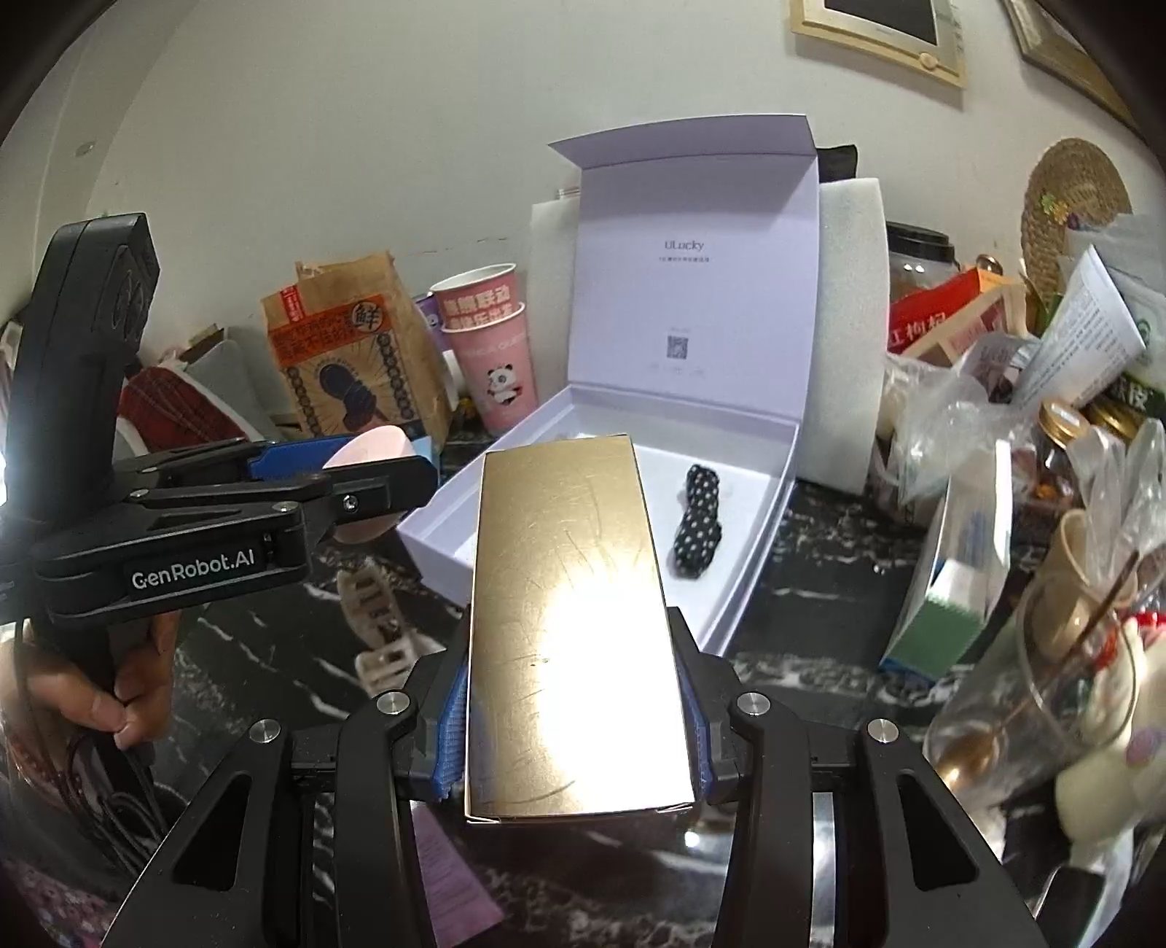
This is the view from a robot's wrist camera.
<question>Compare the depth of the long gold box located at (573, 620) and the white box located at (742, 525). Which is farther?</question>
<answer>The white box, it's more distant.</answer>
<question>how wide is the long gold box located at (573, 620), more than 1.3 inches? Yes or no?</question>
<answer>Yes.</answer>
